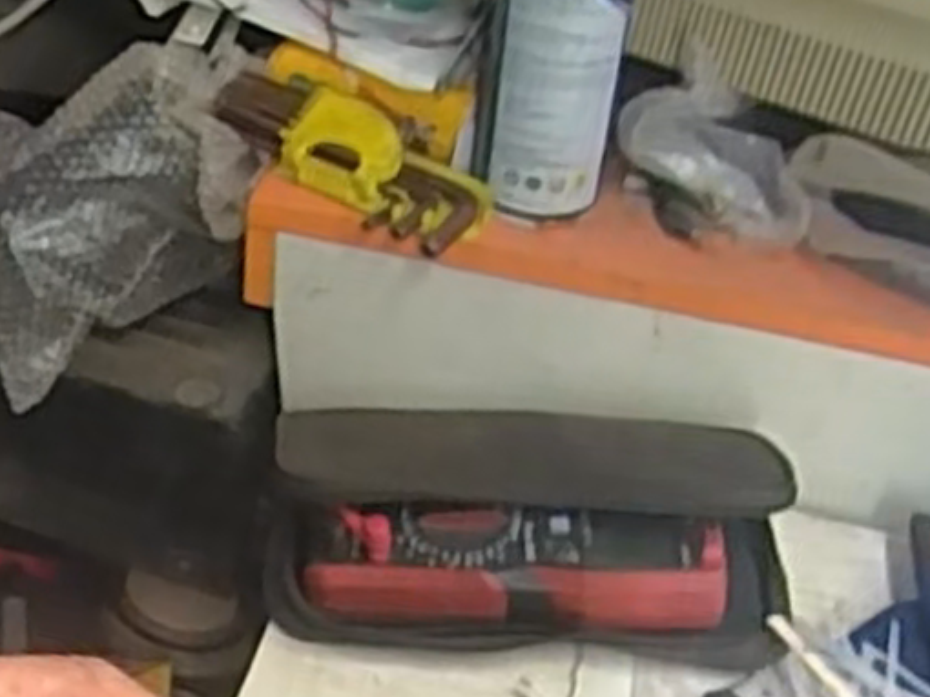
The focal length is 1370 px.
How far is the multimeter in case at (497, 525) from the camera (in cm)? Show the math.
Endpoints: (268, 528), (782, 562)
True size: about 23.9 cm
Apparent size = sqrt((782 - 268)^2 + (562 - 528)^2) = 515 px
Depth = focal length * true size / apparent size = 1370 * 23.9 / 515 = 63.6 cm
